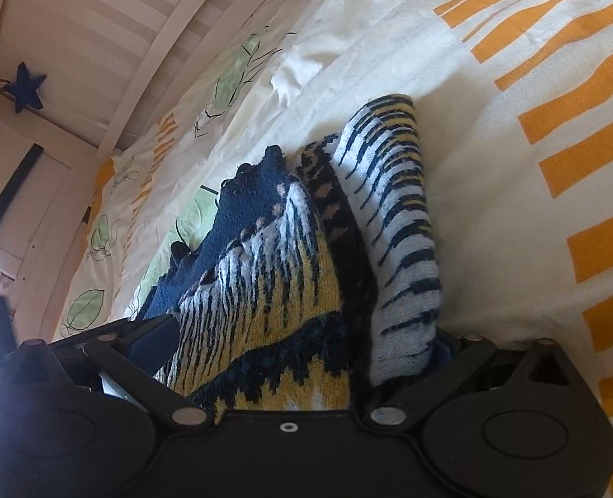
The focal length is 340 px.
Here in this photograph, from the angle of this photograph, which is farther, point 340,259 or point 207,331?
point 207,331

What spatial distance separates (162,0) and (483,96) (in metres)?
1.111

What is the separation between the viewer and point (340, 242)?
5.97 inches

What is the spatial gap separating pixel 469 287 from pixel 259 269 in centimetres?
10.8

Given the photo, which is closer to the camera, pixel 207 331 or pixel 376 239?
pixel 376 239

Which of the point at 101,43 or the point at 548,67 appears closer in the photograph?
the point at 548,67

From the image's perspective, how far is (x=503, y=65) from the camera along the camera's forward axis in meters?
0.125

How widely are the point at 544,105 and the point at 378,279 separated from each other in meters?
0.101

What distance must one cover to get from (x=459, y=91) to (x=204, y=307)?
0.206 metres

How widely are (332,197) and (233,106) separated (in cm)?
43.1

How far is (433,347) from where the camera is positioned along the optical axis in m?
0.095

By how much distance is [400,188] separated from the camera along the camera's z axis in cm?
13.1

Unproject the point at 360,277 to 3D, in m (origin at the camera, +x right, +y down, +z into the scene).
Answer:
(0.021, 0.011, 0.132)

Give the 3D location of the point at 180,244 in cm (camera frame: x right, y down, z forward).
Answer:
(-15.4, -0.5, 39.4)

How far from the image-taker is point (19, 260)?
92.7cm

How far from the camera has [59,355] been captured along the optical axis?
0.074 metres

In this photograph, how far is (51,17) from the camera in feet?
2.439

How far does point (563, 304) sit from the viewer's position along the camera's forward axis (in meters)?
0.078

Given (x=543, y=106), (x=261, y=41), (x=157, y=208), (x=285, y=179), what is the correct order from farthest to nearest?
(x=157, y=208)
(x=261, y=41)
(x=285, y=179)
(x=543, y=106)

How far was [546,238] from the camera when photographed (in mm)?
91

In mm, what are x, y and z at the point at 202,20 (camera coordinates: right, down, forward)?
(-323, -729, 862)

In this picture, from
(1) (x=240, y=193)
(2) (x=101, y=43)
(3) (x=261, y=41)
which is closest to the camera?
(1) (x=240, y=193)

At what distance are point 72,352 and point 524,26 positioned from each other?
0.770 ft
